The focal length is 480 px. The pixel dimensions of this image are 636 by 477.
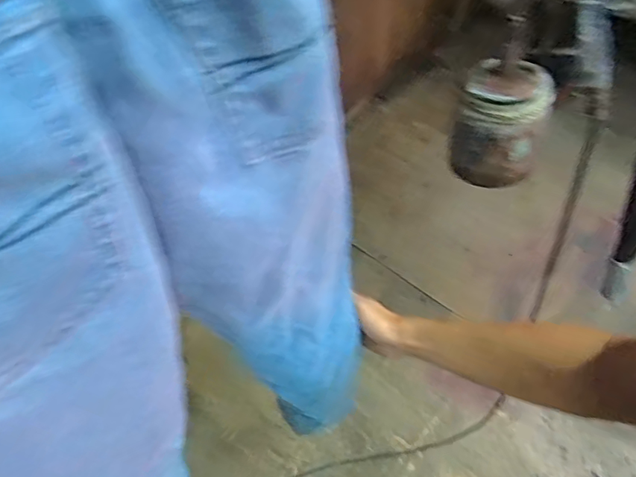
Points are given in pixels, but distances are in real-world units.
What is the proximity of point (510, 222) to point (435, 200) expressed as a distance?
312 millimetres

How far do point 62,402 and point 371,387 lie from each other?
143.2 centimetres

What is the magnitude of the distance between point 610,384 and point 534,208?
156.1cm

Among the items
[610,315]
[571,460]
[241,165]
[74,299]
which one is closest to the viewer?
[74,299]

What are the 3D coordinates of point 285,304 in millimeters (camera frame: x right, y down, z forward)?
(-25, 51, 374)

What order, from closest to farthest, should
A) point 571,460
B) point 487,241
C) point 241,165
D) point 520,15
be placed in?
point 241,165, point 520,15, point 571,460, point 487,241

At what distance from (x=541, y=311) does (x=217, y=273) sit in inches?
70.02

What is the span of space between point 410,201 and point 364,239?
293mm

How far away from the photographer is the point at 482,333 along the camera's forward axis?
538 mm

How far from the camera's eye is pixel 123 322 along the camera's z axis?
0.214 meters

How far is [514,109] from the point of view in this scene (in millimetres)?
519

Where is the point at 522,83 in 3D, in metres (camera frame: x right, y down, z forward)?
(0.223, -0.169, 0.529)

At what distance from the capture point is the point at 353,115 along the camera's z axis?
8.993ft

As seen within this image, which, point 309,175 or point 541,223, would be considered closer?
point 309,175

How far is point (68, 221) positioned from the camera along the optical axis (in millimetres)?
166

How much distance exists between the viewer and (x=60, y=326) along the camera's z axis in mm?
186

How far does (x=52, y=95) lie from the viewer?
14.1 cm

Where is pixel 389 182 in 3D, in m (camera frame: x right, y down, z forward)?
(0.317, -0.246, 2.140)

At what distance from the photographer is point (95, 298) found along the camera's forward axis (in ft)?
0.634

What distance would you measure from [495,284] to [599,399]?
57.79 inches

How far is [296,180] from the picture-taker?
28.1 centimetres

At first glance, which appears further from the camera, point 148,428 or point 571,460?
point 571,460

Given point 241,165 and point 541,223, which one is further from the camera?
point 541,223
